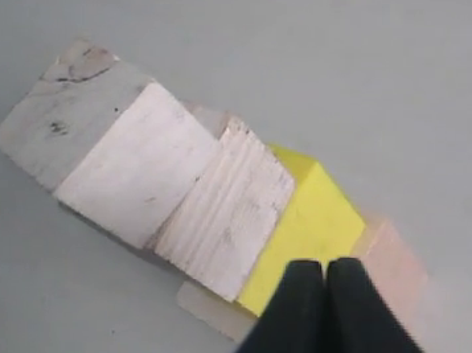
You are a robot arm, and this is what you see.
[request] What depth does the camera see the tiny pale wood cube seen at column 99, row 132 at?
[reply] 0.177 m
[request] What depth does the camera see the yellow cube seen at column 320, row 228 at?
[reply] 0.260 m
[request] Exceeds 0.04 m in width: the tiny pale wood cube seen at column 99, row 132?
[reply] yes
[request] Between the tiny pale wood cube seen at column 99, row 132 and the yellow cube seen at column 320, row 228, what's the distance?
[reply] 0.110 m
